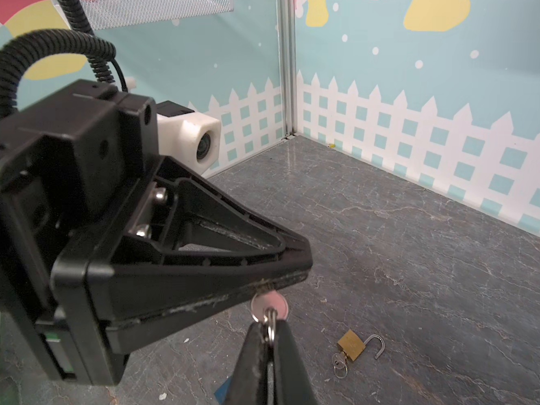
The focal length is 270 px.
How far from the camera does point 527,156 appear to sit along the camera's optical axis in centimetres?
44.6

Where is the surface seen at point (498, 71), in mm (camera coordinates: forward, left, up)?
(427, -367, 198)

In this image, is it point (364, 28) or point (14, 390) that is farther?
point (364, 28)

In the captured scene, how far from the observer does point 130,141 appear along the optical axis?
0.103 metres

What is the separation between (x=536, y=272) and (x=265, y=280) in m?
0.483

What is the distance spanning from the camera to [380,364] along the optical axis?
12.88 inches

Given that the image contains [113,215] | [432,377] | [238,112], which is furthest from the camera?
[238,112]

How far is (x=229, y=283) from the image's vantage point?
10.0cm

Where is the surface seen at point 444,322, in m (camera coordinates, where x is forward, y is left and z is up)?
(0.356, -0.222, -0.141)

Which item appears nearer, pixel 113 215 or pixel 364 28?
pixel 113 215

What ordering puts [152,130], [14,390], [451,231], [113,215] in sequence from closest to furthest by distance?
[113,215] < [152,130] < [14,390] < [451,231]

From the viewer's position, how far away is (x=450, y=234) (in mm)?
462

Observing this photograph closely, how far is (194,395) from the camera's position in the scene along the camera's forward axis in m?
0.319

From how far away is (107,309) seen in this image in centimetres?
8.2

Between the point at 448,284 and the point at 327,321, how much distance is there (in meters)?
0.182

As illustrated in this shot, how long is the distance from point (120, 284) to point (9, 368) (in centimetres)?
43.4

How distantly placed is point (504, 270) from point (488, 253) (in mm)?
30

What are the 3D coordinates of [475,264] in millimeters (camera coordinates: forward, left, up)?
(414, -307, -86)

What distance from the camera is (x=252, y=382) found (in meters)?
0.069

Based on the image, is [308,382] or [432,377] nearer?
[308,382]

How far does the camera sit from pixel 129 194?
0.335ft
